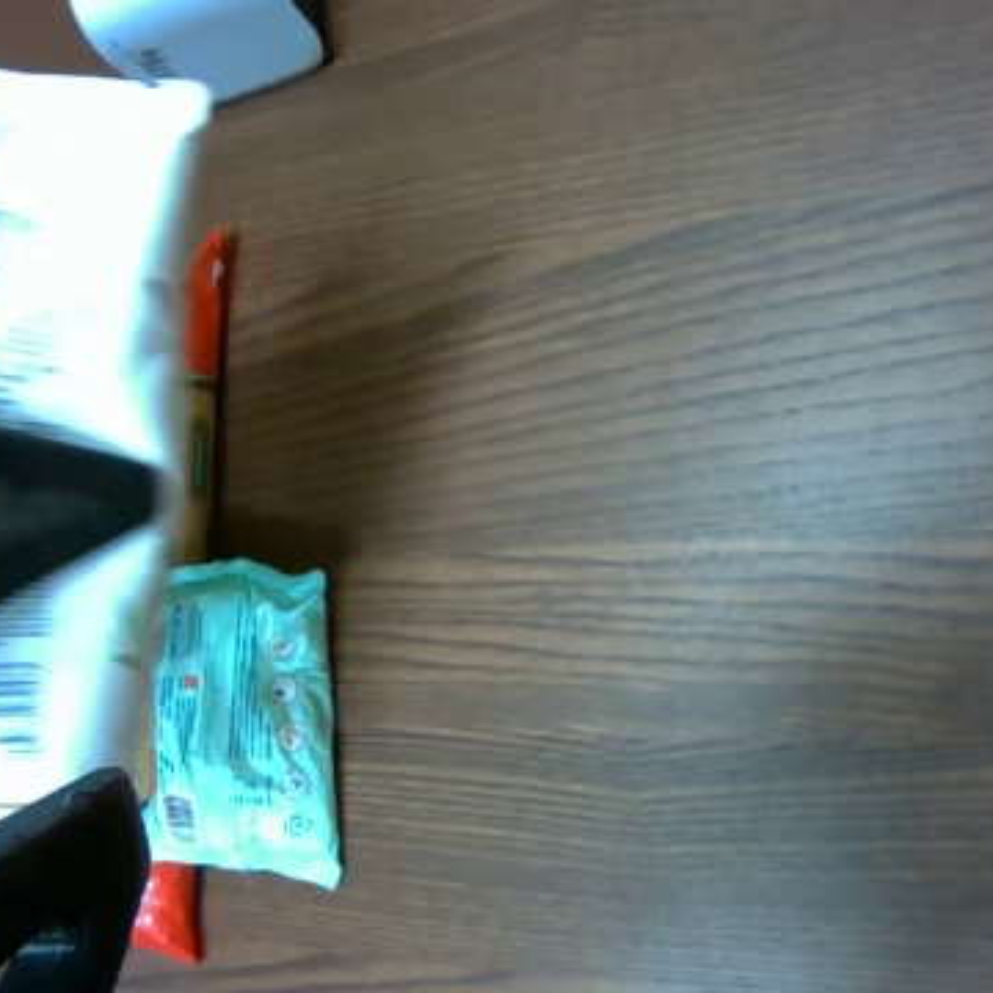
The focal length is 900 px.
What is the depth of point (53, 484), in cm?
20.6
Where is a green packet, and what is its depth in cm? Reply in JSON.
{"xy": [241, 812], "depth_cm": 35.5}
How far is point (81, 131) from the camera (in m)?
0.214
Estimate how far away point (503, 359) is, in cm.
36.0
